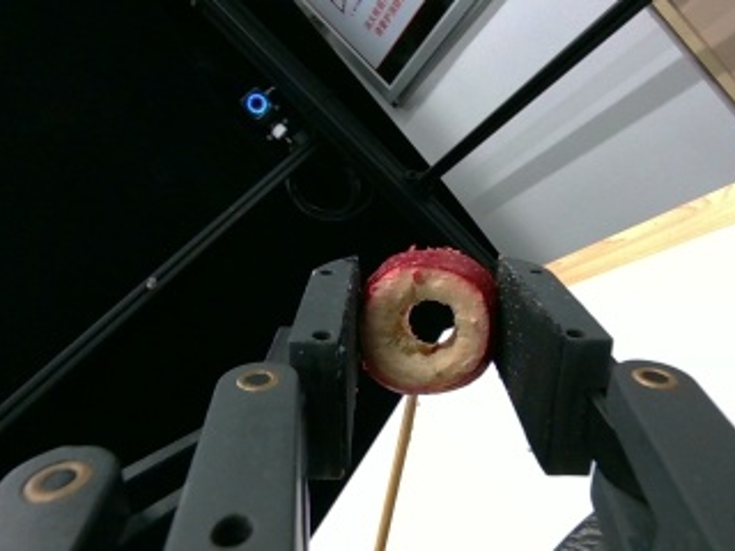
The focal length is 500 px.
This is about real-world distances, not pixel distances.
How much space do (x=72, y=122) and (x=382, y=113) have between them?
87.2 cm

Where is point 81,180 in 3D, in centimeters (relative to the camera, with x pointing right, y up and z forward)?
(-71.6, 23.9, 127.8)

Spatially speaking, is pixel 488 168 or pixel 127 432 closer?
pixel 127 432

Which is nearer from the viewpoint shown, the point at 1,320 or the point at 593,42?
the point at 593,42

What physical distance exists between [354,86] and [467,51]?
371 mm

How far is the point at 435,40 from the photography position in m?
1.576

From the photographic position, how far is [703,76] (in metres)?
1.220

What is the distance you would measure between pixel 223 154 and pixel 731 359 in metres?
1.435

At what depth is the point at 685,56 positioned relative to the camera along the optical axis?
1216 millimetres

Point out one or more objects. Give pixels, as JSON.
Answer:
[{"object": "red fruit ring", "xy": [430, 320]}]

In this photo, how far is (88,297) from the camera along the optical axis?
1218 mm

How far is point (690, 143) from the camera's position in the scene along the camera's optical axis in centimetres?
132.4

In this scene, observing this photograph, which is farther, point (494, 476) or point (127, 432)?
point (127, 432)

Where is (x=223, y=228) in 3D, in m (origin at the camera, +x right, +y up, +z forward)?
(-0.396, 0.131, 1.405)

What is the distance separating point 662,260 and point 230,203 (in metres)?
1.266

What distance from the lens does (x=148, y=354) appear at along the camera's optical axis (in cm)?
124.3

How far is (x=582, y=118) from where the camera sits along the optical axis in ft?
4.775

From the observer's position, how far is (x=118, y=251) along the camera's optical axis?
4.191ft
